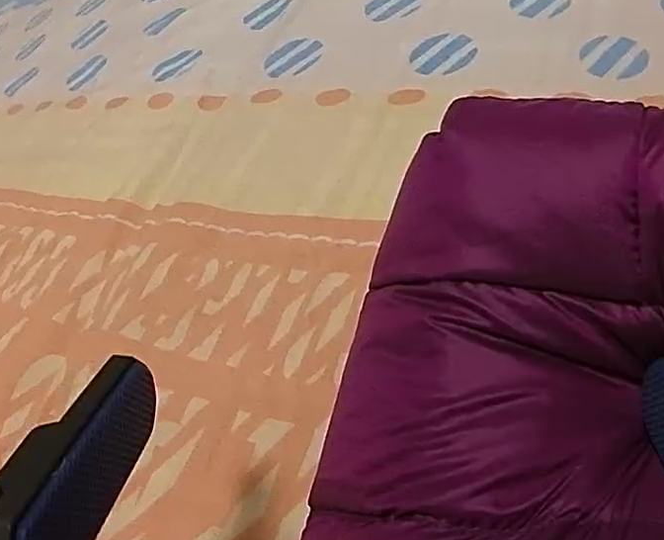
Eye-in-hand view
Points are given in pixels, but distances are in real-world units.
Any idea how far the spot at pixel (364,231) is from the spot at pixel (11,489)? Tell me briefly.

Around 5.6 inches.

How far away does the spot at pixel (291,253) sit from the point where this was shot? Tell me briefly.

Estimated at 7.8 inches.

Depth reading at the spot at pixel (604,445)? Tell me briefly.

Estimated at 3.8 inches.

closest to cam between the spot at pixel (145,229) and the spot at pixel (11,489)? Tell me briefly.

The spot at pixel (11,489) is closer.

